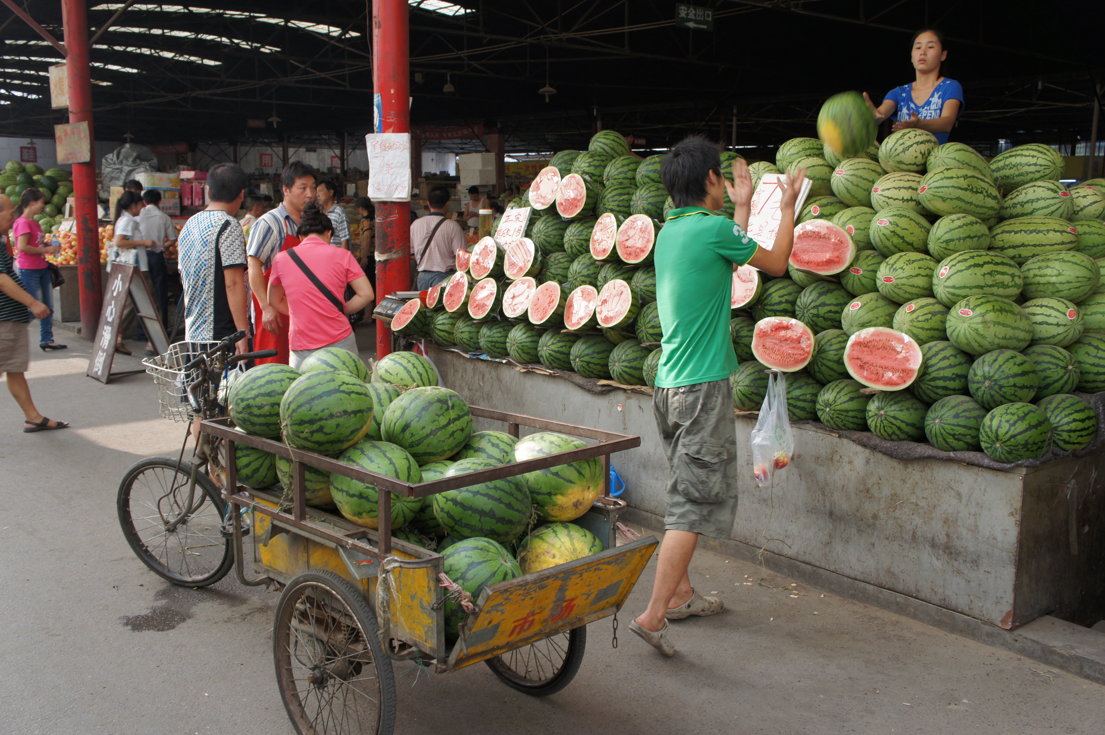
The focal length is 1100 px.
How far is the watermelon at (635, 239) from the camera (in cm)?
573.2
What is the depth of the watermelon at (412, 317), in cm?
685.6
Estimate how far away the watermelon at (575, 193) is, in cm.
625.4
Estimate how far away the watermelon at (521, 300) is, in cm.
617.2
